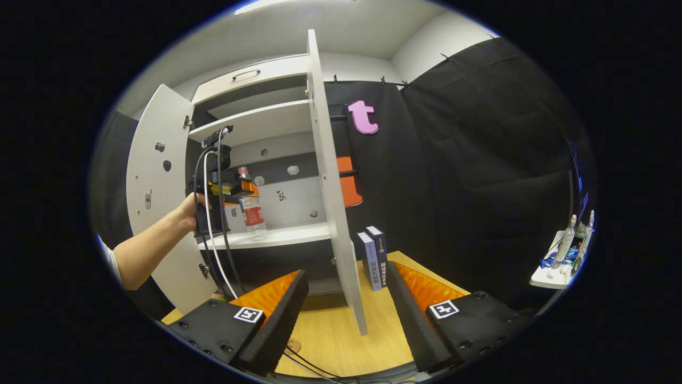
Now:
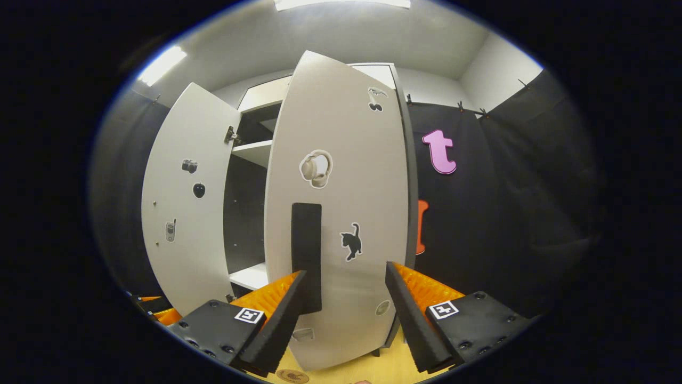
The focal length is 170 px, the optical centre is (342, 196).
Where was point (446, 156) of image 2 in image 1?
[368, 119]
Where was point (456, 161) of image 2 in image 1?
[378, 123]
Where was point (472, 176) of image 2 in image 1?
[394, 134]
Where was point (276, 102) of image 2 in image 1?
[219, 93]
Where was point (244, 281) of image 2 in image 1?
[209, 244]
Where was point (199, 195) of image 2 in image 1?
[167, 169]
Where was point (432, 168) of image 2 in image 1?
[356, 130]
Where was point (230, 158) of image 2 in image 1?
[187, 139]
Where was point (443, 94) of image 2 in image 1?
[371, 72]
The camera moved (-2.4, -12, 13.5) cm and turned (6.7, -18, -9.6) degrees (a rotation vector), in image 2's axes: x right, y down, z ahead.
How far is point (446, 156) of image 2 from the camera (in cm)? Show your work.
Same point in image 1: (368, 119)
Lens distortion: too large to triangulate
Depth by eye ≈ 73.0 cm
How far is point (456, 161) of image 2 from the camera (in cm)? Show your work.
Same point in image 1: (378, 123)
Lens distortion: too large to triangulate
Depth by eye ≈ 71.6 cm
